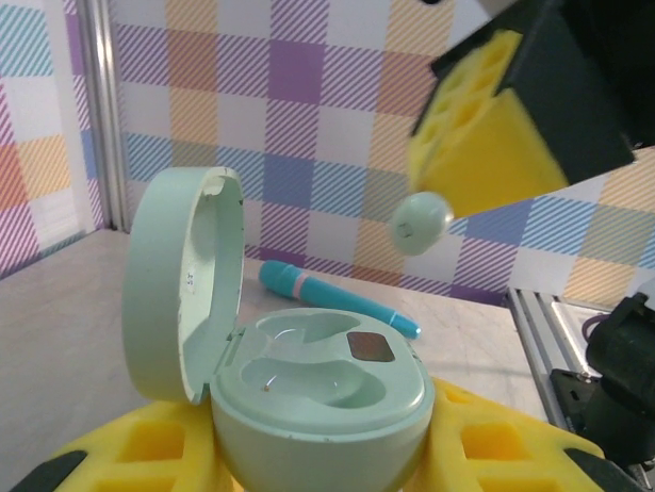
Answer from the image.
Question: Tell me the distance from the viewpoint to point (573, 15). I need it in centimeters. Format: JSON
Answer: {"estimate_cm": 12.6}

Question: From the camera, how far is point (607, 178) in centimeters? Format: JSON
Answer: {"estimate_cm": 61.6}

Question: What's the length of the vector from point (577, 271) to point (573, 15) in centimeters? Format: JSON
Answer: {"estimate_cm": 65.1}

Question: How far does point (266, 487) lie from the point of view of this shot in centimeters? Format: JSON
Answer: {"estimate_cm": 6.3}

